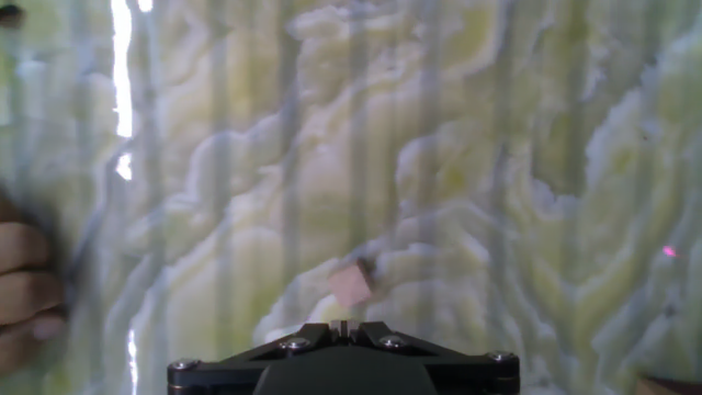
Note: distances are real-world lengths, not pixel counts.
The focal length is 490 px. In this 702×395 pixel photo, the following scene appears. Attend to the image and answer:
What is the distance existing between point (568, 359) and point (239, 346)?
7.58 inches

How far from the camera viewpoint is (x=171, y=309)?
0.30 meters

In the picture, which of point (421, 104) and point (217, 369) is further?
point (421, 104)

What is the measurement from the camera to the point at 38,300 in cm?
27.2

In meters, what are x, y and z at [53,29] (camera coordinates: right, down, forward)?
(-0.172, -0.093, 0.283)

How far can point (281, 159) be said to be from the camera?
11.21 inches

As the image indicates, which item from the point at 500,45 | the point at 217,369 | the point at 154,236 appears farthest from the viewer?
the point at 154,236

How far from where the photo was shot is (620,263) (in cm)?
28.0

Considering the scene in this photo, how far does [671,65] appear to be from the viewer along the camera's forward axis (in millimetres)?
269

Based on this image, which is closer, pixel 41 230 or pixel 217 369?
pixel 217 369

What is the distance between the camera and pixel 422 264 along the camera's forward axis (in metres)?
0.29

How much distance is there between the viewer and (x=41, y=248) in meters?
0.28

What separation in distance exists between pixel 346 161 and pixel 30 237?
0.18 m

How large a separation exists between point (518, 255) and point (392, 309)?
79mm

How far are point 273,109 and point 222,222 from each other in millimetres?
73

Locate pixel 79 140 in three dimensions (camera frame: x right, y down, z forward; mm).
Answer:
(-160, -30, 290)

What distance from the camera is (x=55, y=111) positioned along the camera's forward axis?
288 mm

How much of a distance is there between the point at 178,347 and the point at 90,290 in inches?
2.47

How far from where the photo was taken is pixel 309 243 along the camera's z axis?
0.29 meters

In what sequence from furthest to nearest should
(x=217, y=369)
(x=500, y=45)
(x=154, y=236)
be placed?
(x=154, y=236) → (x=500, y=45) → (x=217, y=369)

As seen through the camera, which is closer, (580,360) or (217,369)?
(217,369)

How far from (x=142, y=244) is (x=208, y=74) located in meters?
0.11

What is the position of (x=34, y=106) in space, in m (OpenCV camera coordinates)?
(-0.186, -0.050, 0.289)
